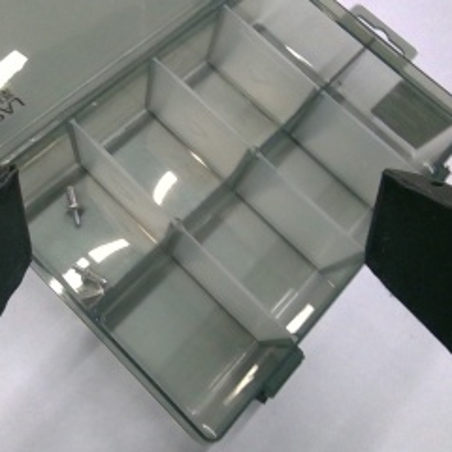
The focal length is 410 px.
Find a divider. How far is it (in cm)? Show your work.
Location: (251, 64)
Edges: (215, 31), (298, 105)
Apparent size = √((298 - 215)² + (105 - 31)²) = 111 px
Physical size ≈ 6.0 cm
Depth = focal length × physical size / apparent size = 410 × 6.0 / 111 = 22.2 cm
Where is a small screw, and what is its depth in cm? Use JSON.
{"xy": [74, 208], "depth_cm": 19.9}
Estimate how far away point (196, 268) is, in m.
0.18
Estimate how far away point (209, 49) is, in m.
0.23
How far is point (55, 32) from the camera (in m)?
0.23
